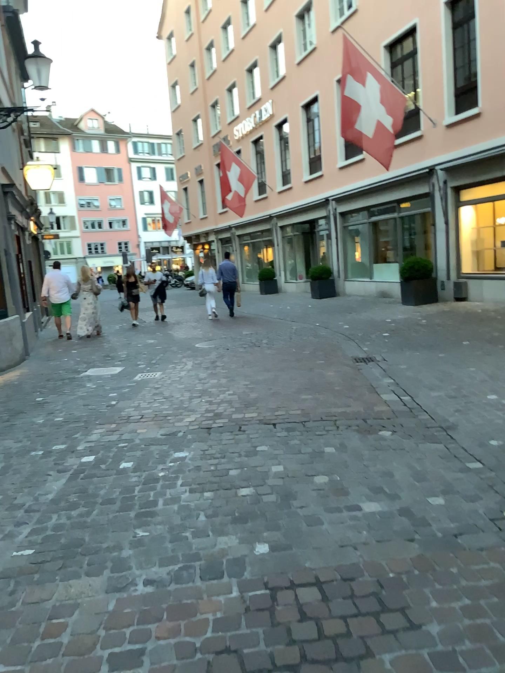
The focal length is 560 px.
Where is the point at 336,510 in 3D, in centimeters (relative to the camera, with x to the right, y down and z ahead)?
(45, 94, 292)

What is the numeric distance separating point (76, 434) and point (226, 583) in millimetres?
2766

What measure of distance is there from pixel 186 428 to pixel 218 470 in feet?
3.48

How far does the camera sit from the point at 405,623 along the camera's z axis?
6.52 feet

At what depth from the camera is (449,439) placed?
152 inches

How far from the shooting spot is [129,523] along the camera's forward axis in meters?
2.94

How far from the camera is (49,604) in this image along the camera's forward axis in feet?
7.50

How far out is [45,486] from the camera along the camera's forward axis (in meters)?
3.61

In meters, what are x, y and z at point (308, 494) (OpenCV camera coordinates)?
(0.32, 0.93, 3.14)

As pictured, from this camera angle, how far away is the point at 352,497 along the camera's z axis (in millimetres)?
3068

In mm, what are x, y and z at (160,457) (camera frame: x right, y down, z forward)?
(-639, 902, 3934)

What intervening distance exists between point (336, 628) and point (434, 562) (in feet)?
2.01

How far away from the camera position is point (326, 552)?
98.9 inches

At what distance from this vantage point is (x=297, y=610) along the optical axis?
2.11m

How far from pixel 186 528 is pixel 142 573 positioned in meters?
0.41

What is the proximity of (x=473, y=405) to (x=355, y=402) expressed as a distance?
3.22ft

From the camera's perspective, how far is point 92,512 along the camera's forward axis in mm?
3121
